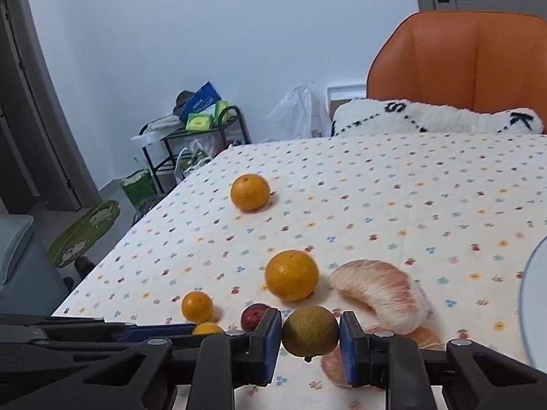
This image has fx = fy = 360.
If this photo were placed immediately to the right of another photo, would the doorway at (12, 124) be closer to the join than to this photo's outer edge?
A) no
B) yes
B
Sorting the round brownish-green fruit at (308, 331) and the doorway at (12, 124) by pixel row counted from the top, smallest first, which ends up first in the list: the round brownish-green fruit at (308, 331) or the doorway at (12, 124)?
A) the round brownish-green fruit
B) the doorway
B
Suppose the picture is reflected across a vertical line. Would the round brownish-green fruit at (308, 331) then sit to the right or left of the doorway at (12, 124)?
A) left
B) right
A
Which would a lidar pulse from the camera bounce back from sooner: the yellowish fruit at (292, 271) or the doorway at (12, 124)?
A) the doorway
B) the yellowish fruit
B
